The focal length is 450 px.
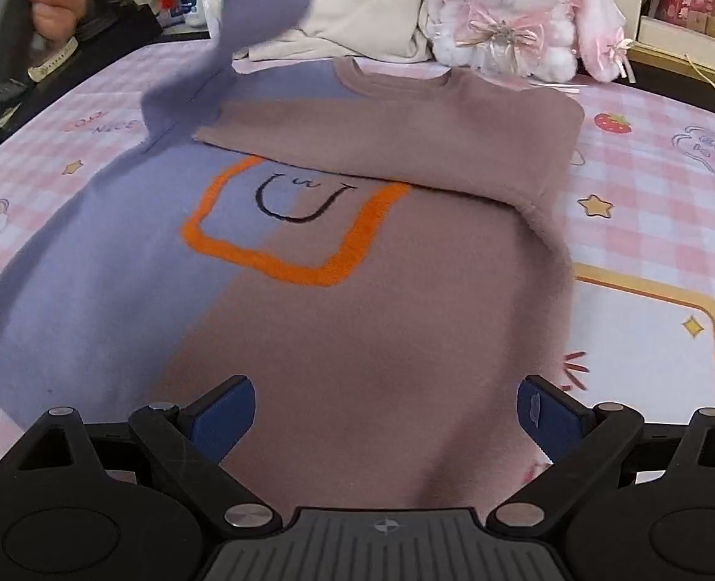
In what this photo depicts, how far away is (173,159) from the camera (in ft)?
1.205

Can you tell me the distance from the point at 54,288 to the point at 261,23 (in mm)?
235

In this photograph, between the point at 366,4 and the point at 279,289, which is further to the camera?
the point at 366,4

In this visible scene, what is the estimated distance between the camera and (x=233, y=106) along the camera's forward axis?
1.341 feet

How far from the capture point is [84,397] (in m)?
0.221

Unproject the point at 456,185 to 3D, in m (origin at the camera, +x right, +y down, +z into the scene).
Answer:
(0.063, -0.067, 0.285)

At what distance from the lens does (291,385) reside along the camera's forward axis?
8.52 inches

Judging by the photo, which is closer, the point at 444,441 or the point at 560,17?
the point at 444,441

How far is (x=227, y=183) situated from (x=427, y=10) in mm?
305

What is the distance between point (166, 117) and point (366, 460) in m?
0.380

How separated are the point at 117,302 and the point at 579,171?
339 millimetres

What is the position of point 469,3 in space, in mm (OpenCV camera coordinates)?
(111, -289, 391)

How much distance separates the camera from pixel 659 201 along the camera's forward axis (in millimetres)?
286

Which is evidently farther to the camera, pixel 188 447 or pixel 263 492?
pixel 263 492

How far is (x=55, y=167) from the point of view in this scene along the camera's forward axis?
16.52 inches

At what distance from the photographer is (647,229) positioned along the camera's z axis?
26.9cm

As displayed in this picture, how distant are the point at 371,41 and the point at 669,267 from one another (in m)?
0.398

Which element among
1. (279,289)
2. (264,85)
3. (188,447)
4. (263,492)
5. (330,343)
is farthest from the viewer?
(264,85)

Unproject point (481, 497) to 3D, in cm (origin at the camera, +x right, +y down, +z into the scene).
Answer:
(4.7, 8.2, 16.4)

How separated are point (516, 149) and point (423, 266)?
12.3 cm

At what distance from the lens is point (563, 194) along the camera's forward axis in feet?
0.984

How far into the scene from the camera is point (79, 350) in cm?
24.3

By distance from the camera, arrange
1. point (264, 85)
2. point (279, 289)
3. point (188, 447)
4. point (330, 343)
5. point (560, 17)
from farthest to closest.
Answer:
point (264, 85), point (560, 17), point (279, 289), point (330, 343), point (188, 447)
